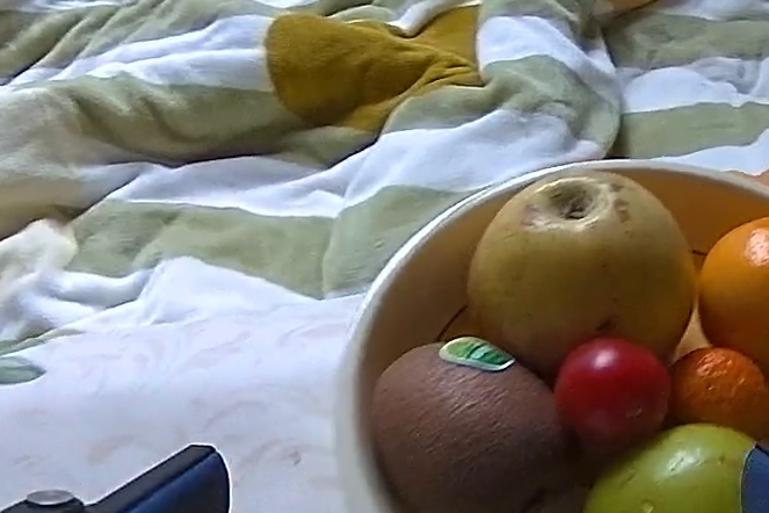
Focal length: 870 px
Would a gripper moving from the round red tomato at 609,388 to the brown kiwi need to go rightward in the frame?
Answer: No.
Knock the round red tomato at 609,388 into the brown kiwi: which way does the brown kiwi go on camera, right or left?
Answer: Left.
